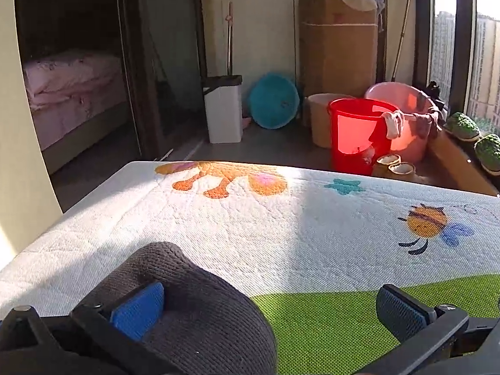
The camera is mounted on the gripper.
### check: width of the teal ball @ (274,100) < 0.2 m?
No

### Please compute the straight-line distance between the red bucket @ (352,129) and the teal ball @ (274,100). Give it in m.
0.83 m

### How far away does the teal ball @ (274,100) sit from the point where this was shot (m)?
2.00 m

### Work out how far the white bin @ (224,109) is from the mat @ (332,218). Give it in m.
1.63 m

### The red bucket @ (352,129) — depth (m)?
1.32 m

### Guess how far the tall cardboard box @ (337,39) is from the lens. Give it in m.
1.65 m

